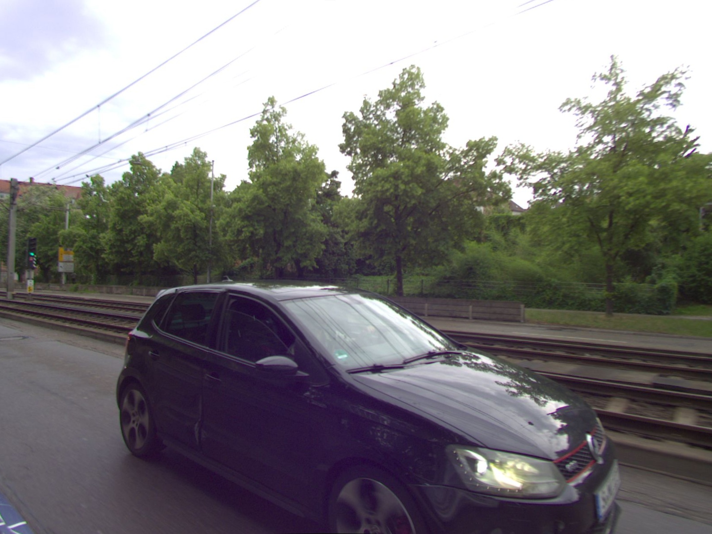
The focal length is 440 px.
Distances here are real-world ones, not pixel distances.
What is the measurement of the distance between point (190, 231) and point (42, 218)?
1384 inches

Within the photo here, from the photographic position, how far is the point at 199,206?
34434 millimetres

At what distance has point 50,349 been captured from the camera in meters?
8.86

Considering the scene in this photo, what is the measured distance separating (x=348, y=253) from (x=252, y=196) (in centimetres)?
1082

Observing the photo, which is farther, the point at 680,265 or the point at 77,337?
the point at 680,265

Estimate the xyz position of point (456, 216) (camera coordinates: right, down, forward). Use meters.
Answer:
(4.97, -2.44, 22.43)

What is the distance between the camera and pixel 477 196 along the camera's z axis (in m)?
23.1

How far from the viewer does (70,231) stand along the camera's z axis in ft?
159

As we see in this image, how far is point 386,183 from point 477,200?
5973mm

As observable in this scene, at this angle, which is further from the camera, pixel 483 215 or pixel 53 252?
pixel 53 252

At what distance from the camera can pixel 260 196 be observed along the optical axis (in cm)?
2595

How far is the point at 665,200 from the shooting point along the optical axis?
1458 centimetres

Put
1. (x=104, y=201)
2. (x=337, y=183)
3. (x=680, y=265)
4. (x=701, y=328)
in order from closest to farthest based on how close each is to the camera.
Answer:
(x=701, y=328) < (x=680, y=265) < (x=337, y=183) < (x=104, y=201)

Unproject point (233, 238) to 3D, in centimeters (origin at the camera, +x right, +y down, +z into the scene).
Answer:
(-738, -166, 2627)

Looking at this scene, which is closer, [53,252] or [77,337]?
[77,337]

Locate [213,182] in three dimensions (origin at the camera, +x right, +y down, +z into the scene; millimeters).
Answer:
(-11775, -6799, 36070)

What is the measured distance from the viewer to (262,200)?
86.3ft

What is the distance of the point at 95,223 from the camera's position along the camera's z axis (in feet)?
155

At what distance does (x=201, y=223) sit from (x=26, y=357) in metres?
25.6

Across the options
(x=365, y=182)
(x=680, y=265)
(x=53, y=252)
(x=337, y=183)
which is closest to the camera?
(x=365, y=182)

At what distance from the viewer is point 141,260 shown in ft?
134

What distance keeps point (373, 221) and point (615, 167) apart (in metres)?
10.0

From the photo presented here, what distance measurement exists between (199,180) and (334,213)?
12489 mm
